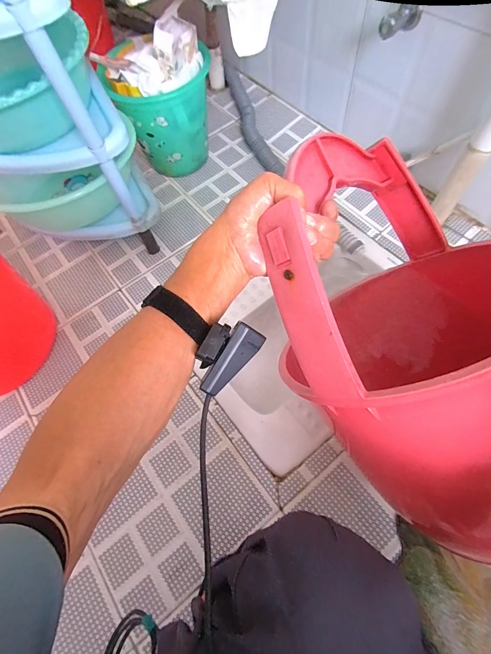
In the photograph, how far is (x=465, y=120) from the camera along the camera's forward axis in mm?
618

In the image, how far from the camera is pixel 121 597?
1.660 ft

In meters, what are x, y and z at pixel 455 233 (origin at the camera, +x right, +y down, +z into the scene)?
(0.503, -0.224, 0.744)

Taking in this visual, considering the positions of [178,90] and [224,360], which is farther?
[178,90]

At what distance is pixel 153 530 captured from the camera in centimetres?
54.4

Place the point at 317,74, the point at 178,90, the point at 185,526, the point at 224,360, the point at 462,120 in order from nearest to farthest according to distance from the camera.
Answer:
the point at 224,360 < the point at 185,526 < the point at 462,120 < the point at 178,90 < the point at 317,74

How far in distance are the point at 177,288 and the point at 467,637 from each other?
626 mm

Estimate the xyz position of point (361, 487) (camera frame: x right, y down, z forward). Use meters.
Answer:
(0.204, 0.283, 0.546)

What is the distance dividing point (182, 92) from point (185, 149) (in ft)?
0.431

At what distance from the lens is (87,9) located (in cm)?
80.0

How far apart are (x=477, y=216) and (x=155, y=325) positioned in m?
0.814

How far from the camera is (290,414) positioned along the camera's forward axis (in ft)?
1.991

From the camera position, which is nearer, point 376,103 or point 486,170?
point 486,170

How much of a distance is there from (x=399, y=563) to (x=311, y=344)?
0.455 m

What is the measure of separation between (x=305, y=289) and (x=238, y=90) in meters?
1.009

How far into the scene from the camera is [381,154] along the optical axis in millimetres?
401

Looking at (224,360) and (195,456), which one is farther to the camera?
(195,456)

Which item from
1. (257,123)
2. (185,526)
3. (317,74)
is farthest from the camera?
(257,123)

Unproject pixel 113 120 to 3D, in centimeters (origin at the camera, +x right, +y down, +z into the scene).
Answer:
(-23.5, -36.7, 55.1)

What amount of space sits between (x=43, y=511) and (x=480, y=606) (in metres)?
0.610

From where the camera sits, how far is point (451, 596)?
1.515 feet

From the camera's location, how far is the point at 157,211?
2.377 ft

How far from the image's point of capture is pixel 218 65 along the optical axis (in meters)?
0.980
